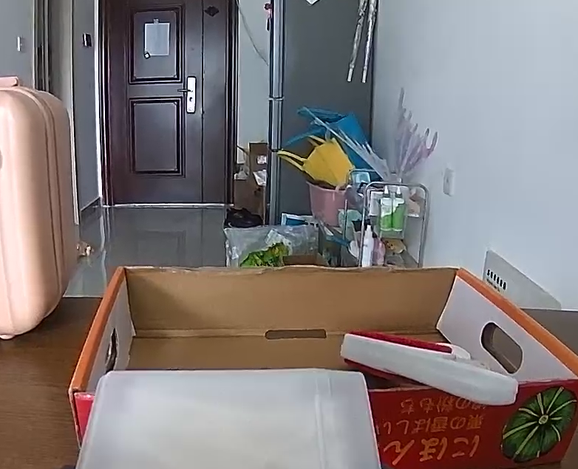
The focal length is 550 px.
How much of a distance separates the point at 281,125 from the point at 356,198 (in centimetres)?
99.5

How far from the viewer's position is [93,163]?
4.430 meters

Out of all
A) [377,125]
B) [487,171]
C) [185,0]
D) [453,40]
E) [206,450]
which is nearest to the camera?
[206,450]

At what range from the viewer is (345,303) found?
0.516m

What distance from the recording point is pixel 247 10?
438.1cm

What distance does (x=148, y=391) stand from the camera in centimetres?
14.3

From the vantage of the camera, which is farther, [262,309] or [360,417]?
[262,309]

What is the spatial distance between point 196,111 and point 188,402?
15.177 feet

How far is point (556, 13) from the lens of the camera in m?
1.142

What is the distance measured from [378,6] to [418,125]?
3.192ft

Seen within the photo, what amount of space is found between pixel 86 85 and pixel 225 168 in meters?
1.364

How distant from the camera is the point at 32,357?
44.2 centimetres

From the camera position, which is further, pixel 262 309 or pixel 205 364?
pixel 262 309

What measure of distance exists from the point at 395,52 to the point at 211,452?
2655 millimetres

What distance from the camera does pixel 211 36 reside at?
14.531 ft

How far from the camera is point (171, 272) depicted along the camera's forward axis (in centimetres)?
48.2

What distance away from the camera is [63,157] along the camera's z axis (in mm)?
513

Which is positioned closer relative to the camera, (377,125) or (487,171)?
(487,171)

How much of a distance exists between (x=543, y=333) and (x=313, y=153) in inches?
93.86

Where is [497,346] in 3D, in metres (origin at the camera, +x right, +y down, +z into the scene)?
(0.178, 0.088, 0.440)

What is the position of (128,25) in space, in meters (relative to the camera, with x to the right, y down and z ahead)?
(-1.283, -1.818, 4.328)

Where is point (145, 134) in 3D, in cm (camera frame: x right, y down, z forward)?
(-119.6, -88.3, 457.0)

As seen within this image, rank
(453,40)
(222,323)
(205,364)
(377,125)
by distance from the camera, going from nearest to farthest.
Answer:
(205,364) → (222,323) → (453,40) → (377,125)
